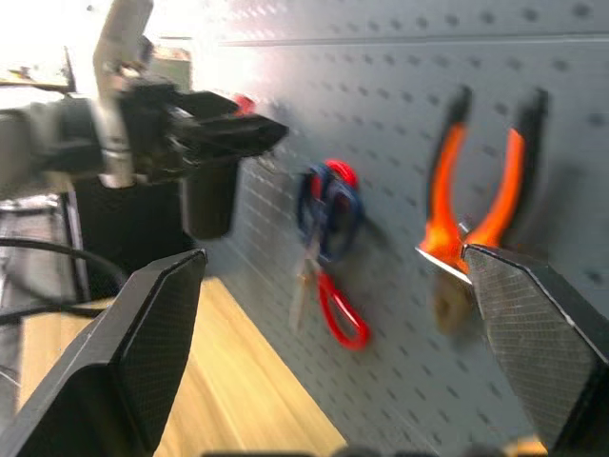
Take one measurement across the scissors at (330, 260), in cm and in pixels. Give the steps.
Real span ~ 16.3 cm
Endpoints: (330, 161), (330, 328)
Apparent span = 328 - 161 = 167 px
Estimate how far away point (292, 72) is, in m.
0.38
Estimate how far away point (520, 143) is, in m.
0.19
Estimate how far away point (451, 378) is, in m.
0.26
